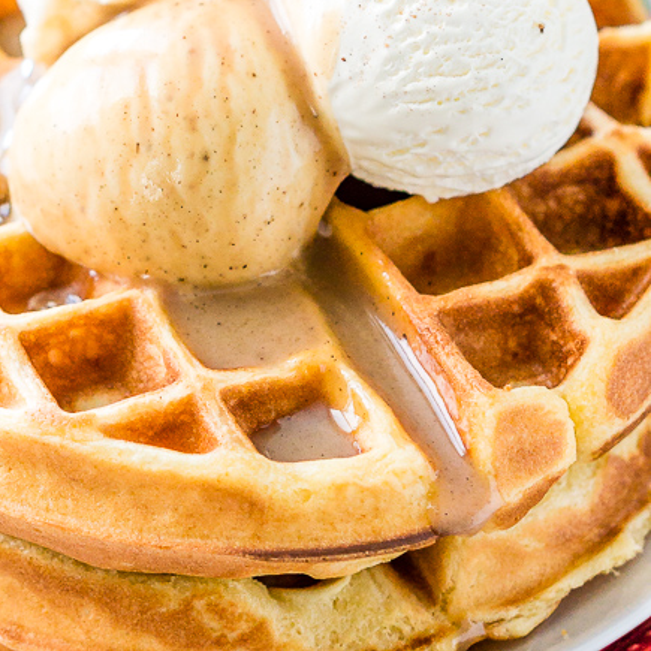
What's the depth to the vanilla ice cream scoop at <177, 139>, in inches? About 16.2 in
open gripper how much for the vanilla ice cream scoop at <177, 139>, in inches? About 1.9 in
